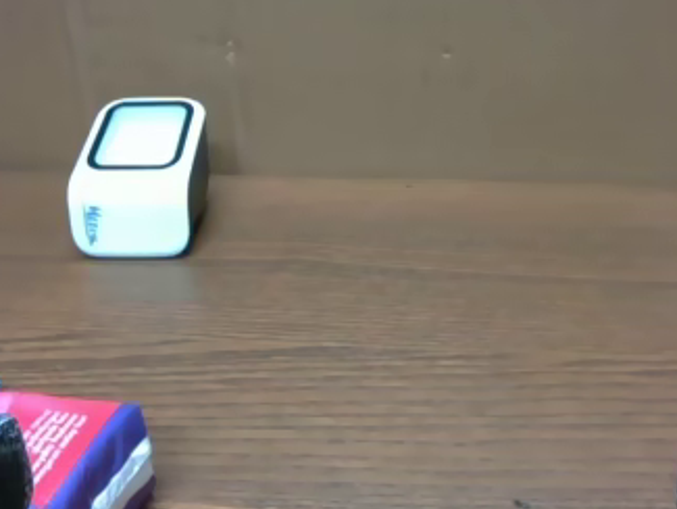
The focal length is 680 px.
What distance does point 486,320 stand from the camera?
43.3 cm

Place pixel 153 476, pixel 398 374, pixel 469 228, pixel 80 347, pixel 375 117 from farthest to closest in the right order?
pixel 375 117
pixel 469 228
pixel 80 347
pixel 398 374
pixel 153 476

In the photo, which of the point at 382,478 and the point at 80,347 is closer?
the point at 382,478

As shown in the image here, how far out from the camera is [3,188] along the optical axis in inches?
24.95

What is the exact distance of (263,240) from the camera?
0.531m

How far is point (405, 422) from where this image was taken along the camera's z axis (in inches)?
14.10

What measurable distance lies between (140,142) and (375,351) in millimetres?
252

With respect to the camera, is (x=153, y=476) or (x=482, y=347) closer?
(x=153, y=476)

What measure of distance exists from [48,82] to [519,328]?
1.583 feet

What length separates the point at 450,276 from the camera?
1.569 feet

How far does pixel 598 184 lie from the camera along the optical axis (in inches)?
23.85

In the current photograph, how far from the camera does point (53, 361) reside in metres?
0.409

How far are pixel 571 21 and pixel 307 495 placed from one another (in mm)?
435

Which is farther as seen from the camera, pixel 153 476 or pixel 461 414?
pixel 461 414

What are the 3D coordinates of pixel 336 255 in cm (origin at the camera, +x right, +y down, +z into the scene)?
(-0.1, 0.0, 50.9)

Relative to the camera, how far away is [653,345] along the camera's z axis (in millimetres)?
407

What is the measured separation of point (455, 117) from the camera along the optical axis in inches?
23.64

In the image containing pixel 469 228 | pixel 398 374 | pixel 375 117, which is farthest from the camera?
pixel 375 117

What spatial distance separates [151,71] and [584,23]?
384 millimetres

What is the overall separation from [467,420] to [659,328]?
15.2 cm

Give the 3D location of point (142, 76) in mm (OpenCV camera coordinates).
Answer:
(-180, -164, 615)

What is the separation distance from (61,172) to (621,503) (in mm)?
565

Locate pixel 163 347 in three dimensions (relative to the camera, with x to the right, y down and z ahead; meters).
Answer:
(-0.106, 0.056, 0.418)
